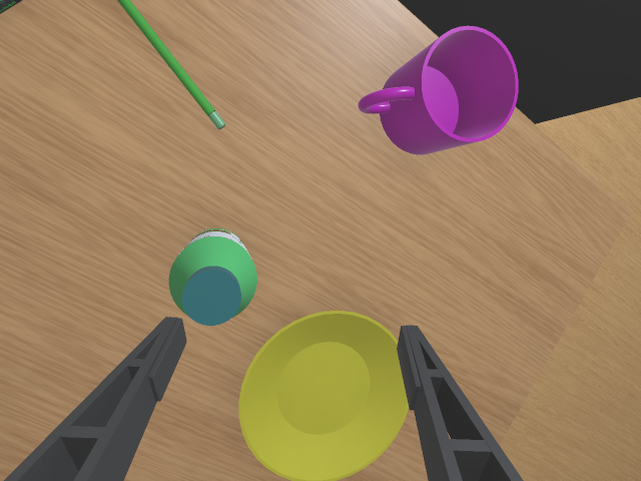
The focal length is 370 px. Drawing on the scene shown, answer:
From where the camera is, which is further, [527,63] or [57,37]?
[527,63]

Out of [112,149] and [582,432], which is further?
[582,432]

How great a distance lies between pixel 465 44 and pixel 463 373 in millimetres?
334

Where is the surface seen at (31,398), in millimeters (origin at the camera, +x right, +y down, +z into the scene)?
(-242, 132, 314)

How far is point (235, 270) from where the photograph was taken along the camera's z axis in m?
0.222

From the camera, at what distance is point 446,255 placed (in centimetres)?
40.1

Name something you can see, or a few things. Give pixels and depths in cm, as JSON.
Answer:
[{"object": "bottle", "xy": [213, 284], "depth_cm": 19.6}, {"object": "pen", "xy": [172, 62], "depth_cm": 31.0}, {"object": "mug", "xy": [454, 92], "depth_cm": 38.1}, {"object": "plate", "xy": [324, 397], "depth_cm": 37.6}]

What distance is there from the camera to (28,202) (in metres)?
0.300

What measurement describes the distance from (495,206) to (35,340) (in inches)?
17.95

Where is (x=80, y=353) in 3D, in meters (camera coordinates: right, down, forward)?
(-0.205, 0.096, 0.320)

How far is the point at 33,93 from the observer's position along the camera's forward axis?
0.294 m

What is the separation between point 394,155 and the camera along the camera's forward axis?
14.78 inches

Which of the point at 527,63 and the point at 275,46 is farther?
the point at 527,63

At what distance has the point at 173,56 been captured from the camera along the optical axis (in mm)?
312

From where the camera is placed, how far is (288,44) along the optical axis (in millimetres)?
340

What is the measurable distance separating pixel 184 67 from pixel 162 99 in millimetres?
33

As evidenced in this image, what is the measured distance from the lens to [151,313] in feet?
1.088

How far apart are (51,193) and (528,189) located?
0.466 m
